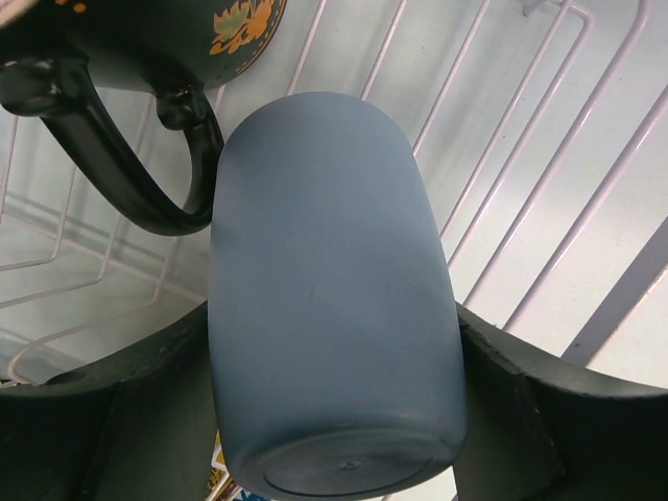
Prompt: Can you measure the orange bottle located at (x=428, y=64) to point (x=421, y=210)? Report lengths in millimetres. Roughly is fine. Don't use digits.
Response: not in frame

Prompt: Looking at this photo, is point (x=492, y=353) or point (x=41, y=292) farther from where the picture was taken?
Response: point (x=41, y=292)

Prompt: Locate a black mug with one point.
Response: (x=157, y=31)

Prompt: Where in the image can you see a dish rack?
Response: (x=543, y=136)

Prompt: does the small light-blue cup located at (x=325, y=261) sit further than 56 millimetres away from the lens
Response: yes

